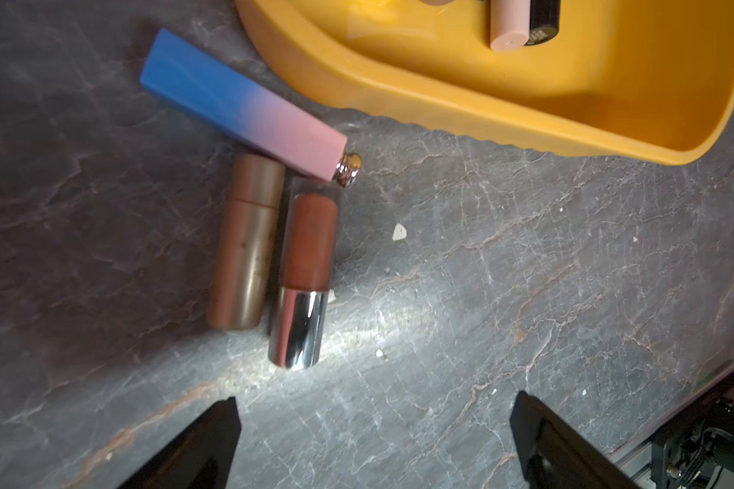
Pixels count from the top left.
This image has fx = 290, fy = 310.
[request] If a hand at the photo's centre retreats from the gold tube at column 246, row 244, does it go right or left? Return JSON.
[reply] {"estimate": "right"}
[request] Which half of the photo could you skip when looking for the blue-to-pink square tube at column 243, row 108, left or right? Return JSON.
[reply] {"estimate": "right"}
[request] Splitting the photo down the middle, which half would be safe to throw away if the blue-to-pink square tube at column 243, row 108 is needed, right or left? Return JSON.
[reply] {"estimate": "right"}
